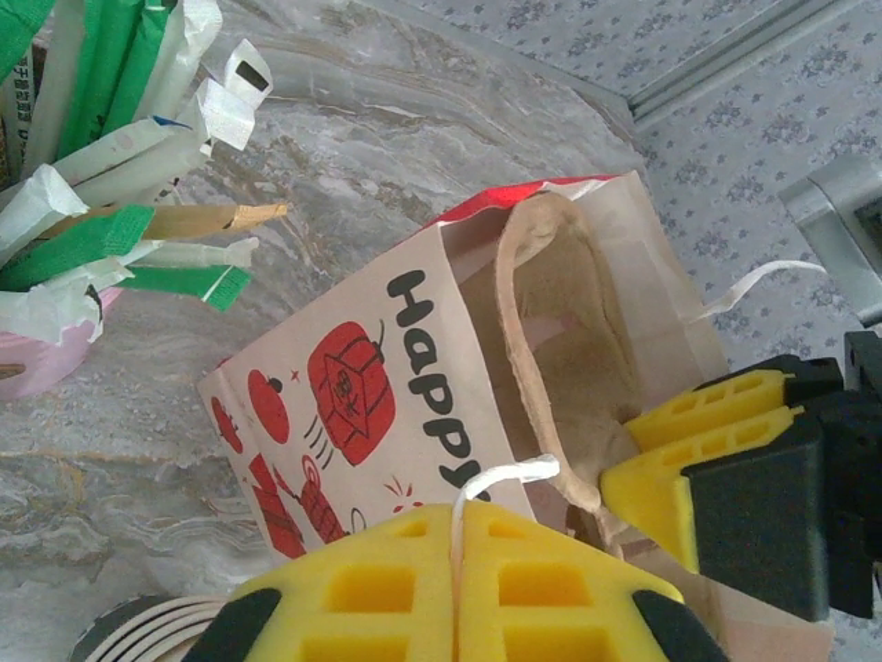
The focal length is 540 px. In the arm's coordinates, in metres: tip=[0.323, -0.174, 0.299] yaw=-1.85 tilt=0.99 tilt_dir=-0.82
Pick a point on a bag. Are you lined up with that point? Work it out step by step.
Bag: at (374, 393)
Where the gripper would land if lowered straight down: (146, 531)
Error right in the image ≈ 0.030 m
Error up in the image ≈ 0.046 m
Image right, in the arm's axes = (cos(yaw), sin(yaw)) = (cos(-1.85), sin(-1.85)) = (-0.276, -0.961)
Image up, in the arm's axes = (-sin(yaw), cos(yaw)) = (0.961, -0.276)
Move = error right × image right + error up × image up = 0.030 × (-0.276, -0.961) + 0.046 × (0.961, -0.276) = (0.036, -0.042) m
Target = tip + move = (0.323, -0.174) + (0.036, -0.042) = (0.359, -0.216) m
Length of the move = √(0.036² + (-0.042)²) = 0.055 m
Lined up (within 0.02 m)? 0.055 ≥ 0.02, so no
